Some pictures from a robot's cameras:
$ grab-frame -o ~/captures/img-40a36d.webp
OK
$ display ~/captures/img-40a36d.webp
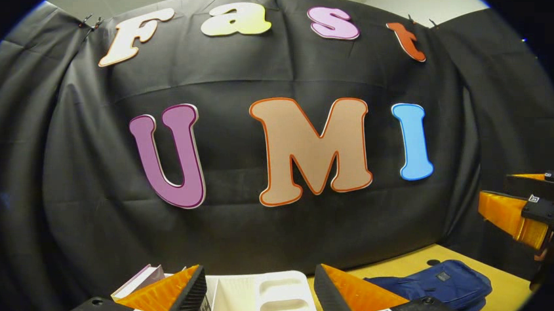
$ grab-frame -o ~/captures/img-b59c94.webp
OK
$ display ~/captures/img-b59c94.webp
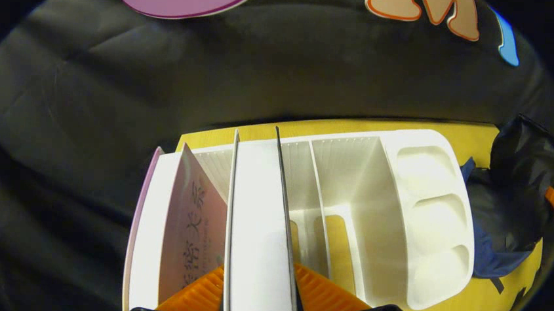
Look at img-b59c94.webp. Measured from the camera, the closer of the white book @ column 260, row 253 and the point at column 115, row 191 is the white book @ column 260, row 253.
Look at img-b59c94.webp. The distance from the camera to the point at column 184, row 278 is 10.1 centimeters.
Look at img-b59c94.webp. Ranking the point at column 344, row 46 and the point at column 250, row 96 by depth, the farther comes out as the point at column 250, row 96.
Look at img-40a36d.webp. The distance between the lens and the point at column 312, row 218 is 56.3 centimeters.
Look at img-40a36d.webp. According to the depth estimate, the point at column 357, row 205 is 57.7 centimeters from the camera.
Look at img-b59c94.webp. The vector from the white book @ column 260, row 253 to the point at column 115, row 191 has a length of 49.2 centimeters.
